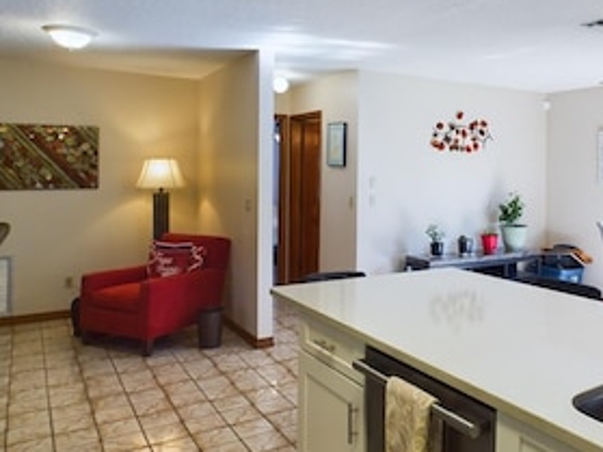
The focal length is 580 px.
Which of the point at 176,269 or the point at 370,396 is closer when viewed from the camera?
the point at 370,396

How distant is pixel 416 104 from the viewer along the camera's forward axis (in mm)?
5530

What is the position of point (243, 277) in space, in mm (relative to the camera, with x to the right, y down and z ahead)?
(-411, 382, 4960)

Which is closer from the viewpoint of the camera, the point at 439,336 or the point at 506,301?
the point at 439,336

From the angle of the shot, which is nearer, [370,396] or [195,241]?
[370,396]

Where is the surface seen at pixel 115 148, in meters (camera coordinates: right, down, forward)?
(-1.71, -0.80, 5.96)

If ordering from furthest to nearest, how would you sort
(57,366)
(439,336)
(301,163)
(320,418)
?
(301,163), (57,366), (320,418), (439,336)

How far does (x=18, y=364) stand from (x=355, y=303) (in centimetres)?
331

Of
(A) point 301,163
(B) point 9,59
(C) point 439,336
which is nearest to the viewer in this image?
(C) point 439,336

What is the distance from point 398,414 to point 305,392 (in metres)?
0.71

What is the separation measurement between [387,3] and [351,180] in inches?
99.2

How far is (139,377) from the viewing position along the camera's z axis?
4.29 meters

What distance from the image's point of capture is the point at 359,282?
2665mm

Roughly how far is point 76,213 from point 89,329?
1.37 meters

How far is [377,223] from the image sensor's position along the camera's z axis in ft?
17.9

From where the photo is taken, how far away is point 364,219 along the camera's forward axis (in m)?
5.39

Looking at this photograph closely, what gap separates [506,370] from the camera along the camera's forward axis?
4.90 ft

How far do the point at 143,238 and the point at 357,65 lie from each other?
2738mm

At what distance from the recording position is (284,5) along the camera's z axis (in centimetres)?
319

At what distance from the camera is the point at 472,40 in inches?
149

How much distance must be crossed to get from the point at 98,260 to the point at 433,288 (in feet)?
14.0

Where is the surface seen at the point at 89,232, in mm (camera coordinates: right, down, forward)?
(-1892, 0, 5976)

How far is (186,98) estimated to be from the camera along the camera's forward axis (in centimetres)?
615
